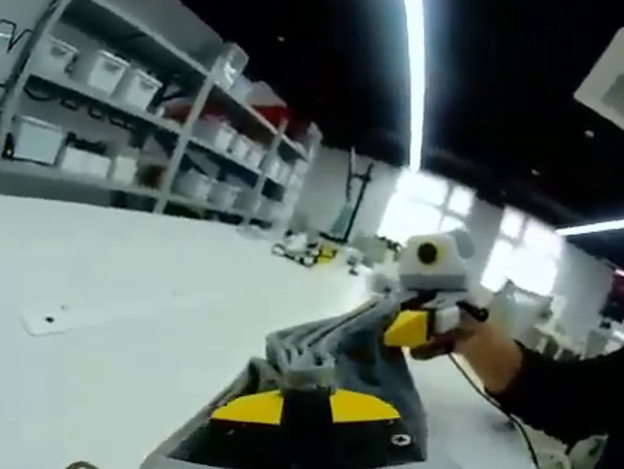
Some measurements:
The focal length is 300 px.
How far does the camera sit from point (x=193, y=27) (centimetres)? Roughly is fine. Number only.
253

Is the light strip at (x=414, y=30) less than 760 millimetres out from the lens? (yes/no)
no

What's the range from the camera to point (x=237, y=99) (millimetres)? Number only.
2751

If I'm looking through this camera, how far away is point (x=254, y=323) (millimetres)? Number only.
457

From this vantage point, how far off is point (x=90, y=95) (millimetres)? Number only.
1360

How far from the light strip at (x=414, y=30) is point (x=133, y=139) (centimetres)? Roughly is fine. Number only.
258

